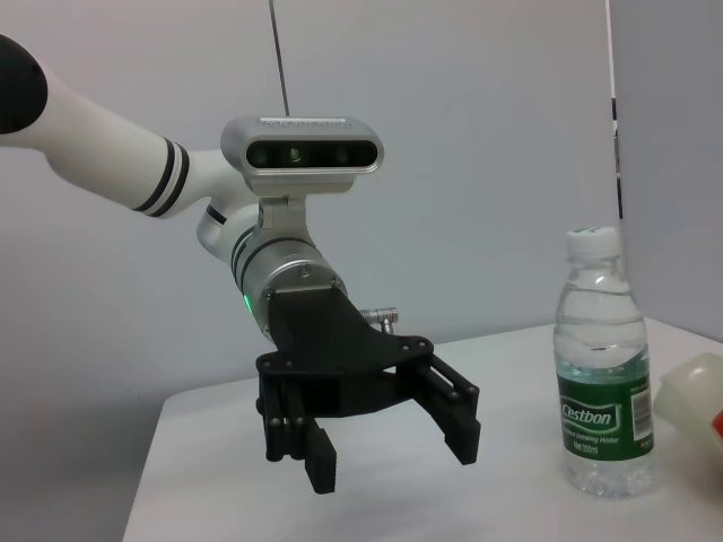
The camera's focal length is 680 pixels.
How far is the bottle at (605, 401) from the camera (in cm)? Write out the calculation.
Actual size ≈ 17.9 cm
Edges: (591, 229), (613, 496)
Size in pixels = √((613 - 591)² + (496 - 229)²) = 268 px
Distance from the camera = focal length × actual size / size in pixels = 680 × 17.9 / 268 = 45.4 cm
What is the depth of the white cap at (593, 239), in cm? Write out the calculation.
Actual size ≈ 2.1 cm
Edges: (593, 227), (593, 259)
Size in pixels = 259 - 227 = 32 px
Distance from the camera = focal length × actual size / size in pixels = 680 × 2.1 / 32 = 44.6 cm
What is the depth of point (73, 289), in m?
0.80
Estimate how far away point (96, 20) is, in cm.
76.4
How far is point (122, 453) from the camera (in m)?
0.84
